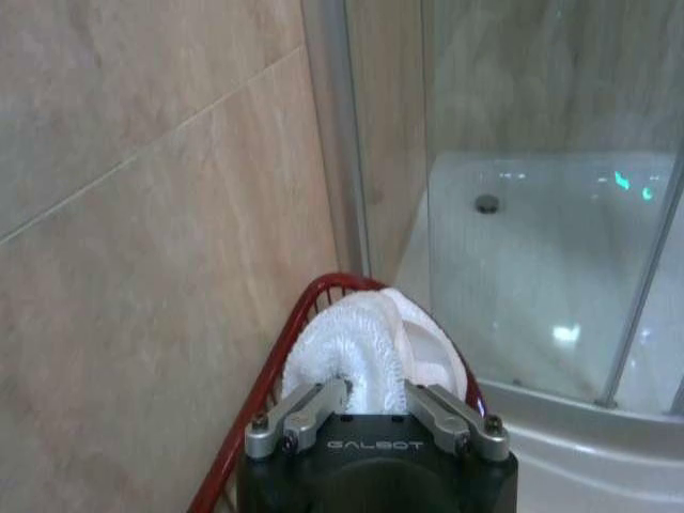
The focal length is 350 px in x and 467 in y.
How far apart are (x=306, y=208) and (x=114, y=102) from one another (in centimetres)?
25.4

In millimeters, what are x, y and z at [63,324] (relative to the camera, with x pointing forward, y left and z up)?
(229, 189, -32)

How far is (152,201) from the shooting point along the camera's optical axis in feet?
0.901

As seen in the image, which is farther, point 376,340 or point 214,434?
point 214,434

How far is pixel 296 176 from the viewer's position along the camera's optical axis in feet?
1.444

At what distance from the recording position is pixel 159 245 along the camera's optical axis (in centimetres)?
28.6

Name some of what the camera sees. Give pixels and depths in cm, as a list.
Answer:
- bunched white towel (363, 340): 16.5 cm

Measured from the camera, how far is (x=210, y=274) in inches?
13.28

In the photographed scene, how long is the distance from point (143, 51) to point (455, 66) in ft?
1.050

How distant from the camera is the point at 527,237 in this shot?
0.454 m

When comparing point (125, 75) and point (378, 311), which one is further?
point (125, 75)

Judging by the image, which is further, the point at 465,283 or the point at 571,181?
the point at 465,283

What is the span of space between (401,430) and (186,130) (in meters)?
0.260

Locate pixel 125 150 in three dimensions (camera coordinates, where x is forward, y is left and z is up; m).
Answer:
(0.250, 0.161, 0.060)

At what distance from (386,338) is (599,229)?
0.383 meters

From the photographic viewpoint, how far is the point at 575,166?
1.309 ft

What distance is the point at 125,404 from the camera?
0.899 feet

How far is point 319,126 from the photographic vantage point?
1.488 feet
